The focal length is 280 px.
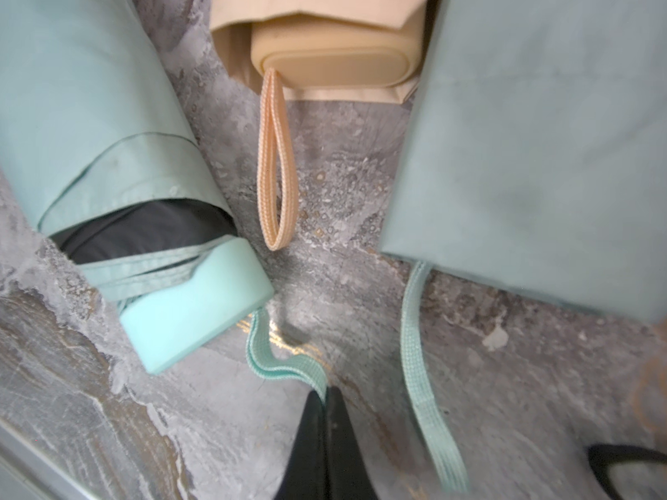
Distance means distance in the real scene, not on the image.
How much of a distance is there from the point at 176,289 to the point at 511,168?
95mm

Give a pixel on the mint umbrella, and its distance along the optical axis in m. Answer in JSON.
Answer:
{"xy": [197, 302], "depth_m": 0.089}

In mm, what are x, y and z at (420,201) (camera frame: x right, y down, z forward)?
(19, -10, 63)

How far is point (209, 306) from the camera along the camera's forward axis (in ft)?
0.29

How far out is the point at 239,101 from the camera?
4.48 inches

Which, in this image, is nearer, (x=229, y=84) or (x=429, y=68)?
(x=429, y=68)

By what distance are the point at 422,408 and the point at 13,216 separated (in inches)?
8.11

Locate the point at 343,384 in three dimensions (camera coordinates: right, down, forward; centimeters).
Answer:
(0.4, 4.8, 10.8)

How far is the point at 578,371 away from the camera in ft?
0.31

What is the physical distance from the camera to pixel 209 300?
0.292ft

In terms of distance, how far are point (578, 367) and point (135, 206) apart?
0.497 feet

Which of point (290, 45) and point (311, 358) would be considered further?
point (311, 358)

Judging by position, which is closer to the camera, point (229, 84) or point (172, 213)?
point (172, 213)

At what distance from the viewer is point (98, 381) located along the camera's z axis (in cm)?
13.0

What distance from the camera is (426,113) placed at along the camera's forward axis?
0.07 m

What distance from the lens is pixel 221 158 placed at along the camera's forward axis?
116 millimetres

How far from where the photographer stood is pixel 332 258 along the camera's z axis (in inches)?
4.25

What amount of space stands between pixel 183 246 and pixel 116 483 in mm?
123
